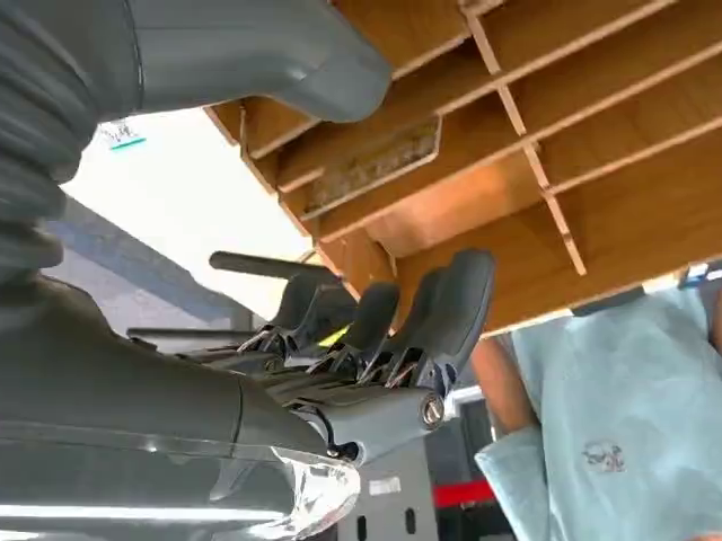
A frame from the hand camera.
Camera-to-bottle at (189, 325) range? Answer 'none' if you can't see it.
none

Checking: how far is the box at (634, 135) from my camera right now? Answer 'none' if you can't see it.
18.4 centimetres

